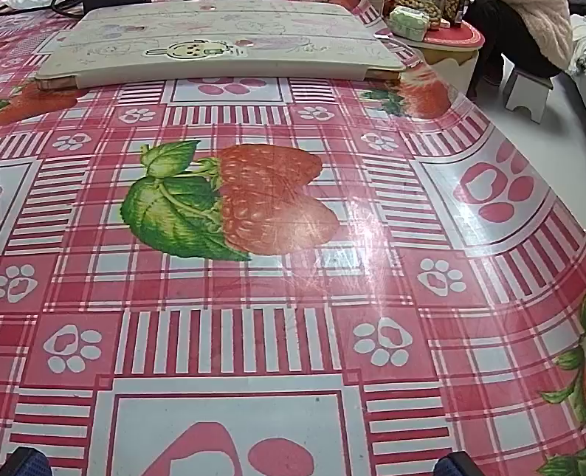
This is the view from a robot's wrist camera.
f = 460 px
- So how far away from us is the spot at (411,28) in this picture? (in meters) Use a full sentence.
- The depth of the spot at (411,28) is 1.125 m.
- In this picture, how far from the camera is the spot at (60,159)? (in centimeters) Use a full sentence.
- The spot at (60,159) appears at a camera distance of 19.8 cm.
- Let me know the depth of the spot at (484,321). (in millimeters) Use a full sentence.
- In this image, the depth of the spot at (484,321) is roughly 147 mm.
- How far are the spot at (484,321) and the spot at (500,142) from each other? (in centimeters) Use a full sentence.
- The actual distance between the spot at (484,321) and the spot at (500,142) is close to 10.3 cm.
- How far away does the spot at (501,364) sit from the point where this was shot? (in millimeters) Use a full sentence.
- Seen from the camera, the spot at (501,364) lies at a depth of 134 mm.
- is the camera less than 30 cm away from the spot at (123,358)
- Yes.
